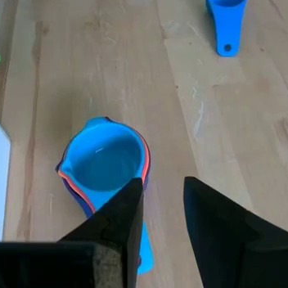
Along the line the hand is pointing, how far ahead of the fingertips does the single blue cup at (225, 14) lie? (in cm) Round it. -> Something like 32 cm.
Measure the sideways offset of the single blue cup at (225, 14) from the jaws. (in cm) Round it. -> Maybe 12 cm to the right.
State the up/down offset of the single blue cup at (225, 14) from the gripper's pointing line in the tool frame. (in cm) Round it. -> Estimate: 10 cm up.
